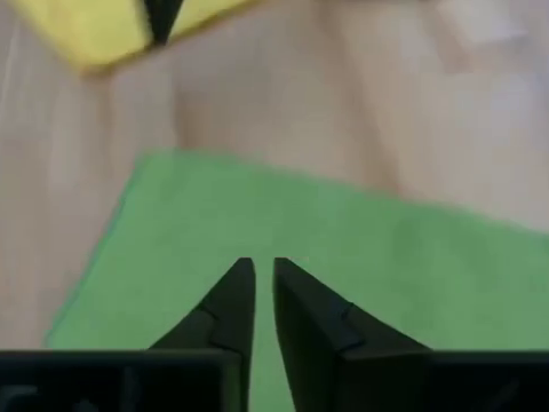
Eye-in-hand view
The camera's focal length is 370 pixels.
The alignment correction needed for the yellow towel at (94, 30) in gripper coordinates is 133 millimeters to the left and 87 millimeters up.
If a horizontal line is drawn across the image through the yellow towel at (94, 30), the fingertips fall below it.
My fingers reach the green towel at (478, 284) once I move 126 millimeters to the right, 58 millimeters down and 84 millimeters forward.
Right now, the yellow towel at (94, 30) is 300 millimeters from the gripper tips.
